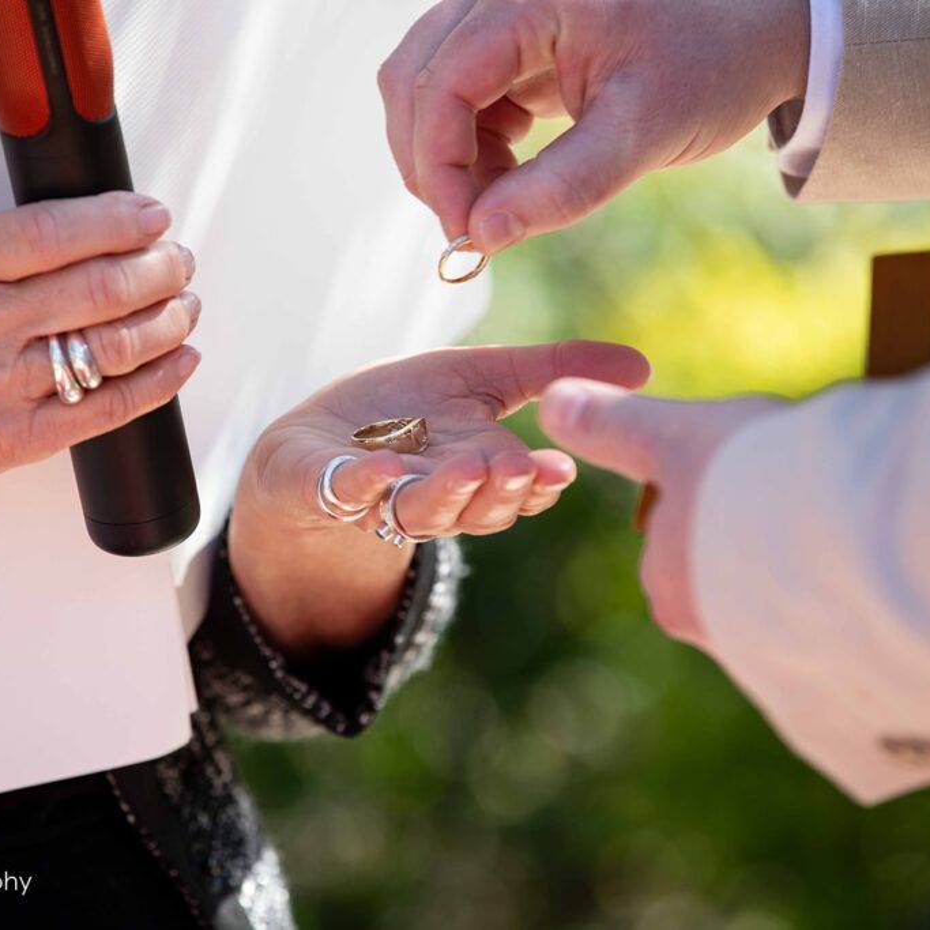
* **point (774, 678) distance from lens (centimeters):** 66.7
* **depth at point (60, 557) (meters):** 0.901
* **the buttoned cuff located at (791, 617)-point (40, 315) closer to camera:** buttoned cuff located at (791, 617)
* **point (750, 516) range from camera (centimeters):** 66.0
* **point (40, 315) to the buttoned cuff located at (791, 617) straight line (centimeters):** 32.2
